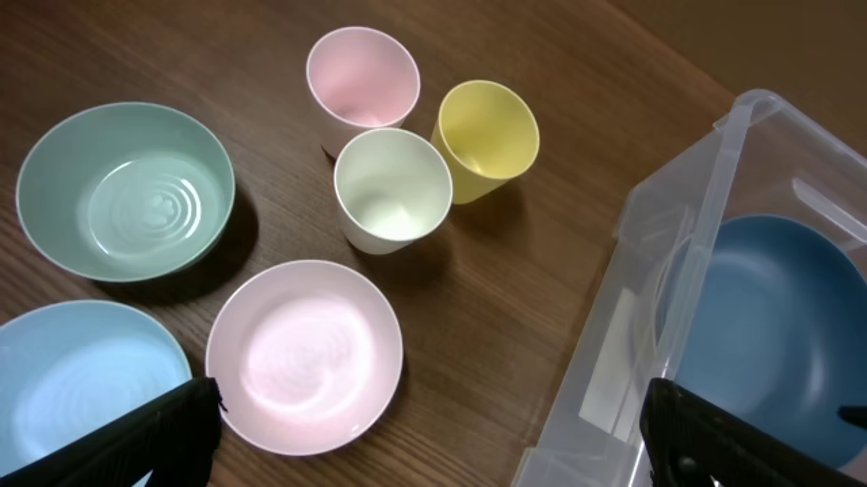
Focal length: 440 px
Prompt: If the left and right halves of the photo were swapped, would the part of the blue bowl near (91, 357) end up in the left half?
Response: no

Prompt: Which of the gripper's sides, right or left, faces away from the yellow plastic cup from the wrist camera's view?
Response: left

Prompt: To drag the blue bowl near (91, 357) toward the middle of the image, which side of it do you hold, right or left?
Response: right

